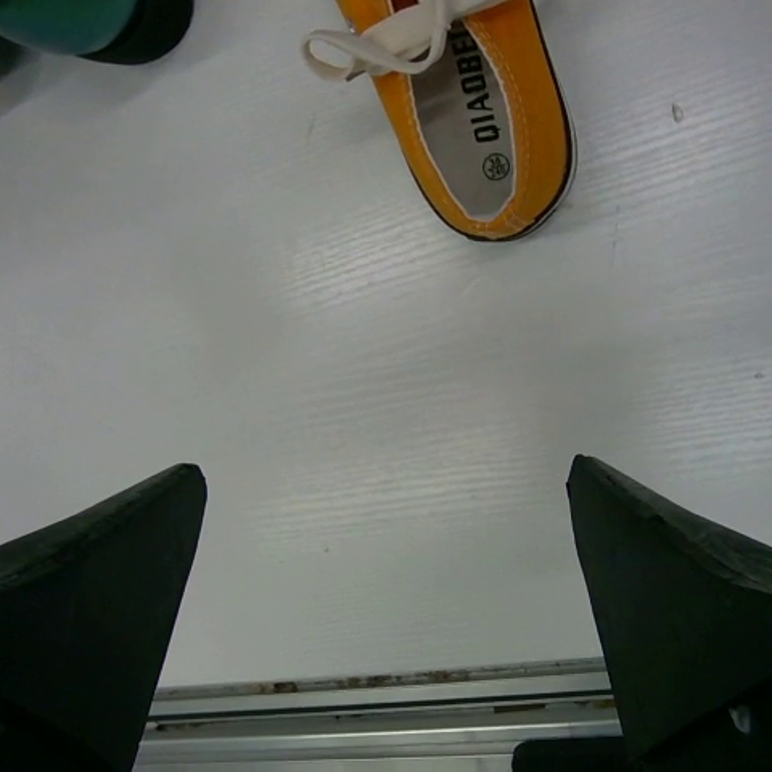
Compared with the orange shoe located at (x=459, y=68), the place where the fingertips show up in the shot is lower.
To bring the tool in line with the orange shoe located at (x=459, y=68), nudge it right.
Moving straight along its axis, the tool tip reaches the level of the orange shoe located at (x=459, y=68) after 16.9 centimetres.
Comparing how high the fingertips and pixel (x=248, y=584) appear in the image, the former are higher.
